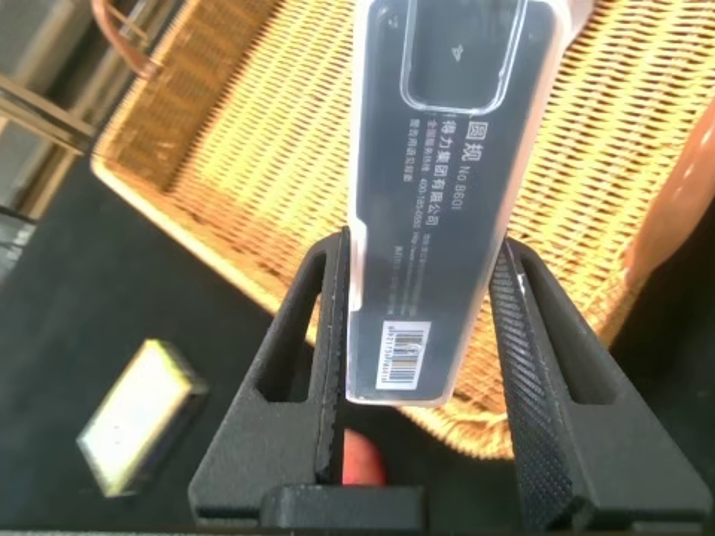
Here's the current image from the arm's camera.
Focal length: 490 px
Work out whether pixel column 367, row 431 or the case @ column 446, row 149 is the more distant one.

pixel column 367, row 431

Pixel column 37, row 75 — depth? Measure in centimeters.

152.1 centimeters

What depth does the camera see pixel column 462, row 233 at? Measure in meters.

0.107 meters

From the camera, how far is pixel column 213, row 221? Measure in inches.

14.9 inches

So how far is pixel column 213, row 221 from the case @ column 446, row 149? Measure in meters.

0.311 meters

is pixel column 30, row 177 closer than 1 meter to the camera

no

